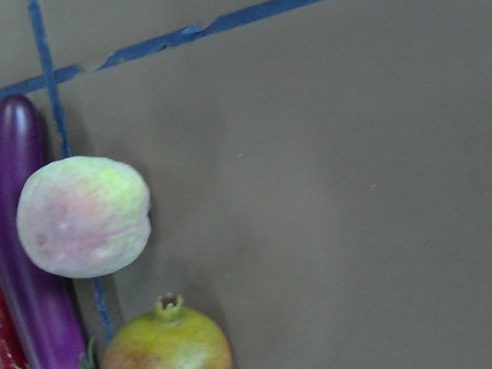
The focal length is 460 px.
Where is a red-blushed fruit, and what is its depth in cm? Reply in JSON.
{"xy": [171, 352], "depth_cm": 25.8}
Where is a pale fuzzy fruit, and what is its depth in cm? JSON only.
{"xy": [82, 204], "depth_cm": 26.5}
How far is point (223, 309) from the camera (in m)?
0.31
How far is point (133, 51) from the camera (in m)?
0.32
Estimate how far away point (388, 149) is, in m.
0.28
